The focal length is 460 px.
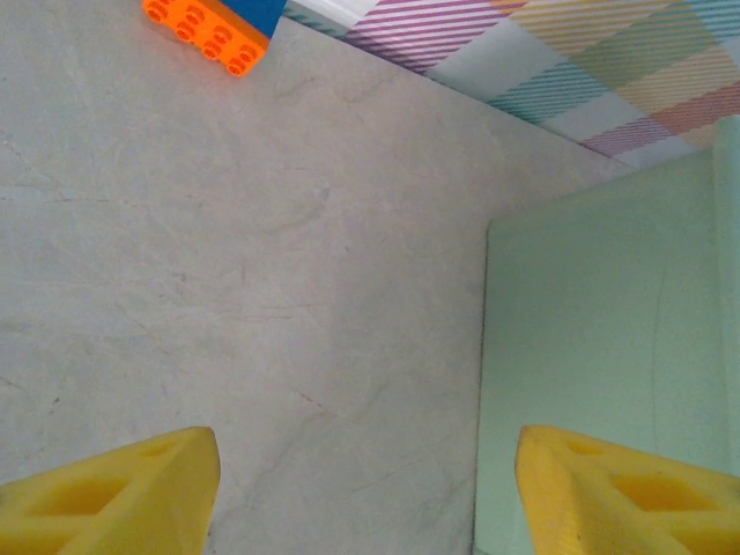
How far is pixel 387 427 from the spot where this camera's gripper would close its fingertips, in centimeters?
24.1

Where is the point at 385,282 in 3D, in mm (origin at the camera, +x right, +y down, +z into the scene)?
(16, 3, 337)

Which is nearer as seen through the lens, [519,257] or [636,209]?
[636,209]

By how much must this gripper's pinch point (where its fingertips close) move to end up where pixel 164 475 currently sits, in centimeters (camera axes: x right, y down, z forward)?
(-3.2, -0.4, -2.2)

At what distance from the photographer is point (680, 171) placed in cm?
28.6

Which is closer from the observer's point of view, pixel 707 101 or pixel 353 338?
pixel 353 338

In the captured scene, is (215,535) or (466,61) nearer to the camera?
(215,535)

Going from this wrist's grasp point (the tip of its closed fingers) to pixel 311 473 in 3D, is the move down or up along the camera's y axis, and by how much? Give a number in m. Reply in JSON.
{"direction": "down", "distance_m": 0.086}

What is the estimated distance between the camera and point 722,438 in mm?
236

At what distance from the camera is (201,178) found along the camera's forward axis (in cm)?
25.9

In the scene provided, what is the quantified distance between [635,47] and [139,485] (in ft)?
1.524

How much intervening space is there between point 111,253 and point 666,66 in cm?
47.4

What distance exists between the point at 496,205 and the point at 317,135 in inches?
7.98

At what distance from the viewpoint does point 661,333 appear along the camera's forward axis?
0.897 feet

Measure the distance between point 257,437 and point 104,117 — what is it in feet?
0.627

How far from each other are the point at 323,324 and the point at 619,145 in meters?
0.487

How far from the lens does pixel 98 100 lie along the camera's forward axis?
0.230 meters

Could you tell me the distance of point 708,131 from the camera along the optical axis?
0.540 m

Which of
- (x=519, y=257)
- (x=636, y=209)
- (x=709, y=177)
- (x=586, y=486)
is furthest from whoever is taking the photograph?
(x=519, y=257)

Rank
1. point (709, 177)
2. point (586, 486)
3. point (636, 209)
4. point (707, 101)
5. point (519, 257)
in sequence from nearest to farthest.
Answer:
point (586, 486)
point (709, 177)
point (636, 209)
point (519, 257)
point (707, 101)

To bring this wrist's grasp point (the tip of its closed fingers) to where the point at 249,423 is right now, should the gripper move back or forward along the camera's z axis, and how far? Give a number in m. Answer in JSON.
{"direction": "forward", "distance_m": 0.167}

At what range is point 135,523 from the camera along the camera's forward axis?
6.2 centimetres

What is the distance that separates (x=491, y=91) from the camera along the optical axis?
43.7cm

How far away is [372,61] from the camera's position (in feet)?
1.159

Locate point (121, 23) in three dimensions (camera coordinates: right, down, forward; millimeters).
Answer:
(-129, -137, 241)

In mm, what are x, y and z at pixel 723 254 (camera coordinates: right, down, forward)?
(201, -13, 250)

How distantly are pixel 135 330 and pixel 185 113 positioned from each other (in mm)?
124
